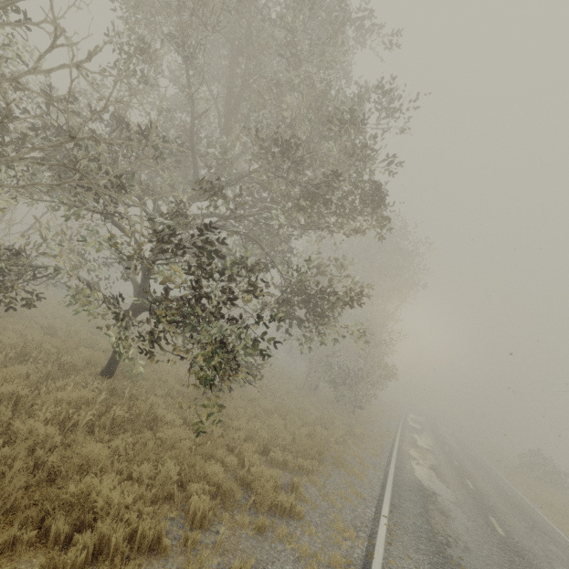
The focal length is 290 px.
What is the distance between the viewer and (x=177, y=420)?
860 centimetres

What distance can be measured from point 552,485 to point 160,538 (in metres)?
34.7

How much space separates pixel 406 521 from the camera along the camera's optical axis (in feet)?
26.6

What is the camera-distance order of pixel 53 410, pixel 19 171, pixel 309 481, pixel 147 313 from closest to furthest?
pixel 53 410 → pixel 19 171 → pixel 309 481 → pixel 147 313

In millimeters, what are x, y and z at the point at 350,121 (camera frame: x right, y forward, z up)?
(1715, 7598, 4260)

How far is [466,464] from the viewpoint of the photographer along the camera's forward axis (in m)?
19.8

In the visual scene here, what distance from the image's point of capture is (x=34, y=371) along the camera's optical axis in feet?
27.5

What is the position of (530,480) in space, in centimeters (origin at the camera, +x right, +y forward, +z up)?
(1975, 2341, -1577)

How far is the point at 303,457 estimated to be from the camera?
997cm

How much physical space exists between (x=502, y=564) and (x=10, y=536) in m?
10.8

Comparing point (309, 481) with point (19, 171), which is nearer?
point (19, 171)

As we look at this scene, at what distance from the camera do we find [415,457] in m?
16.2

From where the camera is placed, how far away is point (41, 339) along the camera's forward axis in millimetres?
10523

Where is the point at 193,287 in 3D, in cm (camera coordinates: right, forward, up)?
(-180, 577, -5)

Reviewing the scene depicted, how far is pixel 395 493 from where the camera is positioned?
32.4 feet

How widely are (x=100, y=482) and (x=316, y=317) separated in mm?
6455

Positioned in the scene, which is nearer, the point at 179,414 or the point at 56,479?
the point at 56,479

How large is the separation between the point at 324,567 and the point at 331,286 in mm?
7243

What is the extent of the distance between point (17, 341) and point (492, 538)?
16591mm

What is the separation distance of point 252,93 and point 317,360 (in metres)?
20.8

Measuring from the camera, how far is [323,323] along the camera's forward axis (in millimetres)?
10043

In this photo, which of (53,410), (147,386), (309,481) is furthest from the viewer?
(147,386)
